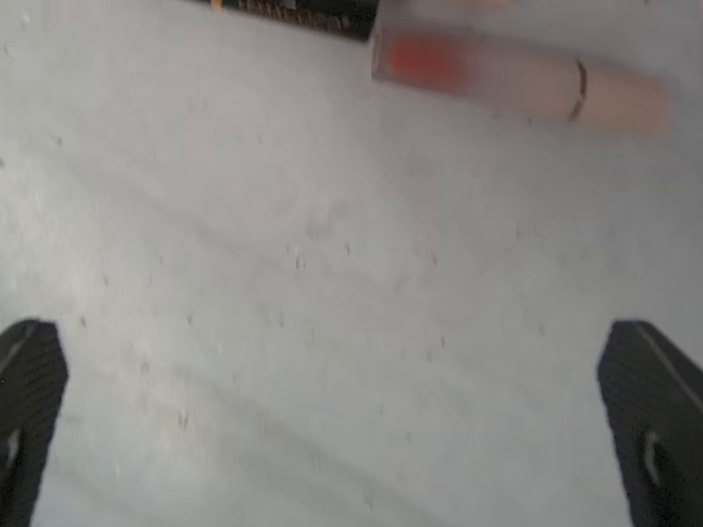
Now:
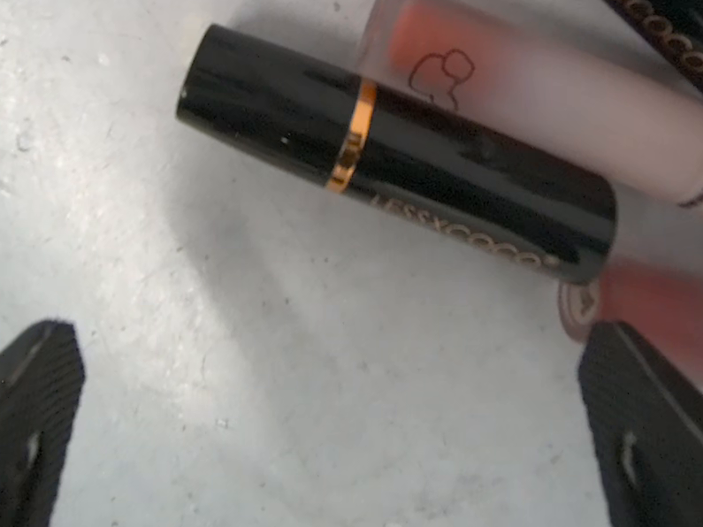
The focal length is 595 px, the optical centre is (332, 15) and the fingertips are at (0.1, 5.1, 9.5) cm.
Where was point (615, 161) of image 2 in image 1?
out of view
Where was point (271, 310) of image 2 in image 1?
[195, 109]
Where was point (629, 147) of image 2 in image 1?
out of view
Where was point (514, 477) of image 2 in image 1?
[368, 197]
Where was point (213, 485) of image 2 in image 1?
[170, 241]
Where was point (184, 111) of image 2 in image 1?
out of view
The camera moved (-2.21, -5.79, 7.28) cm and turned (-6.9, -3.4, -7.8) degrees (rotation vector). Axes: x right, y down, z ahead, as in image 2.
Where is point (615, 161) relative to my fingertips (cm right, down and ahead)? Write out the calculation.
Same point in image 1: out of view, so can't triangulate
Estimated depth ≈ 10.4 cm
Right of the camera ≈ 5.0 cm
Down from the camera ≈ 2.4 cm
From the fingertips = (right, down, depth) - fingertips = (5.0, 2.4, 10.4) - (0.1, 5.1, 9.5) = (4.9, -2.7, 0.9) cm
If I closed now, would that point be between the fingertips? no
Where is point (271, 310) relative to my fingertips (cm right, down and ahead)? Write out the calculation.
Same point in image 1: (195, 109)
Lens distortion: small
Corrected for the turn = (195, 109) rotated by (6.9, 3.4, 7.8) degrees = (226, 20)
Parallax in y = 20 - 310 = -290 px
Pixels from centre = 20 - 15 = 5 px
Depth = (focal length * move down - pixels from centre * move ahead) / parallax = (595 * (-5.79) - 5 * 7.28) / (-290) = (-3445.05 - 36.4) / (-290) = -3481.45 / (-290) = 12.0 cm
Right of the camera ≈ -1.2 cm
Down from the camera ≈ 5.6 cm
From the fingertips = (right, down, depth) - fingertips = (-1.2, 5.6, 12.0) - (0.1, 5.1, 9.5) = (-1.3, 0.5, 2.5) cm
If I closed now, would that point be between the fingertips? no
